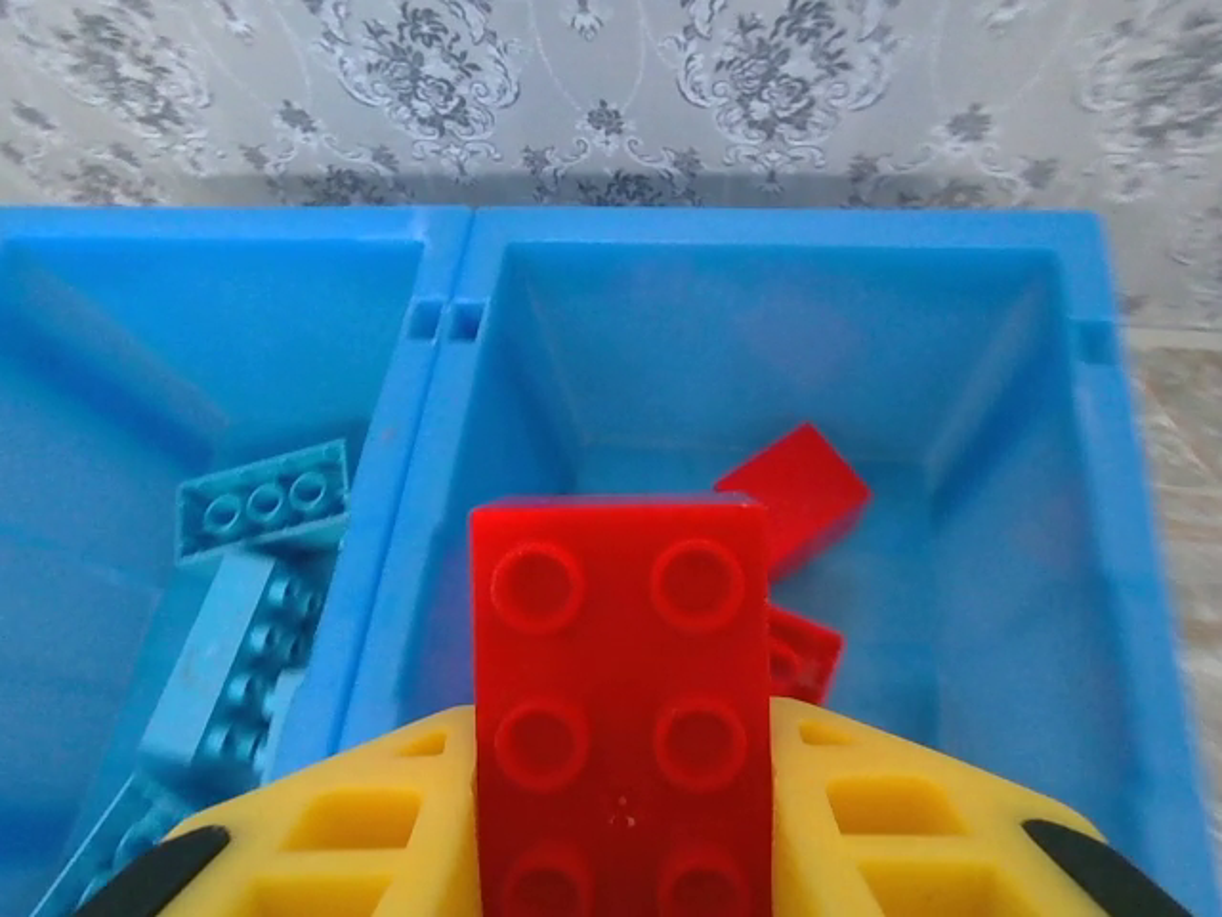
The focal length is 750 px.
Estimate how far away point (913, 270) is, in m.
0.180
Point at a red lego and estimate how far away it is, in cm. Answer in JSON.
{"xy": [625, 753], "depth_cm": 6.8}
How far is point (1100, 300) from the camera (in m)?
0.162
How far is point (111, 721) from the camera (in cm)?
25.8
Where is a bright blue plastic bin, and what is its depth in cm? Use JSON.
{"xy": [625, 352], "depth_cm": 22.6}
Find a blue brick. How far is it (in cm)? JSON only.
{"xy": [287, 501], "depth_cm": 26.5}
